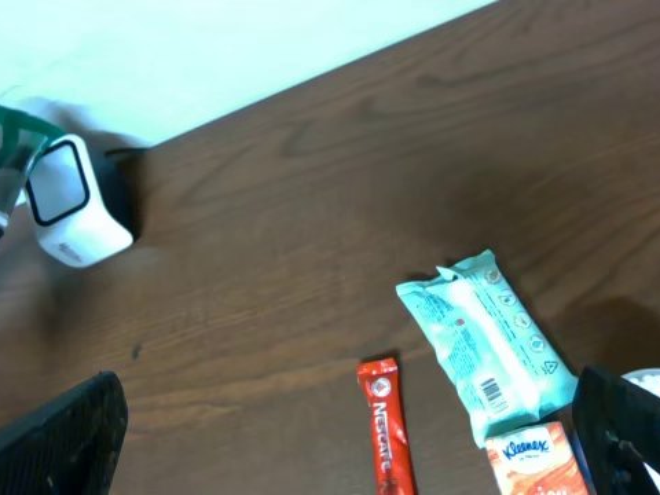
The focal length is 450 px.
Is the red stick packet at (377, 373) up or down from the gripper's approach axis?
down

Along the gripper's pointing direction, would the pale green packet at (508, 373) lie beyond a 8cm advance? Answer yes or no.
yes

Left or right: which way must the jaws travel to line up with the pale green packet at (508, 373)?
right

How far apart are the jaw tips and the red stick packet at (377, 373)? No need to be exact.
28cm

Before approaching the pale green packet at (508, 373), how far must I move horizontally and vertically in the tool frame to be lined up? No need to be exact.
12cm right; 15cm down

